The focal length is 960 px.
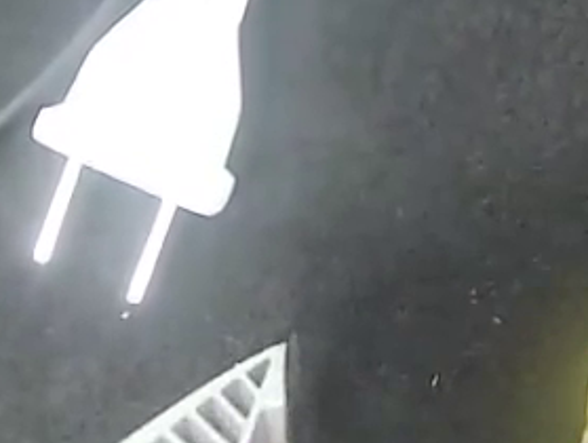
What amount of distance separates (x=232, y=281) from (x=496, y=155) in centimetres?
4.1

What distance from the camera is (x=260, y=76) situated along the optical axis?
12.9 centimetres

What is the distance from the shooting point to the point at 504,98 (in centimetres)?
12.9

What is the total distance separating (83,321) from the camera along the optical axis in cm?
13.6

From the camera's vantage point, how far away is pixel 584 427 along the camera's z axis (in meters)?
0.137

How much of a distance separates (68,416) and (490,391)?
0.197ft

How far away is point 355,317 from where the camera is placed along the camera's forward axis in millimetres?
135

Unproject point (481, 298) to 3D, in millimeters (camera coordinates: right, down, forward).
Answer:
(27, 11, 134)

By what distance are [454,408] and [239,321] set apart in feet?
0.110

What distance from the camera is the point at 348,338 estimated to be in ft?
0.445

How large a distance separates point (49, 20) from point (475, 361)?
74 mm

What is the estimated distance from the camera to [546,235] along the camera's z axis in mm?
132

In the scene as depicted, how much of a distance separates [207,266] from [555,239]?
0.160ft

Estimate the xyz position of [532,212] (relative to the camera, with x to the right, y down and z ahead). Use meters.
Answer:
(0.033, -0.001, 0.132)

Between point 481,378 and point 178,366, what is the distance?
43mm

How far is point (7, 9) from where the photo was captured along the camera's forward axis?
0.422ft

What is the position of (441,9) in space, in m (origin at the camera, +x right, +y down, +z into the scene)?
(0.020, -0.028, 0.127)

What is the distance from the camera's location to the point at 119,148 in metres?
0.118
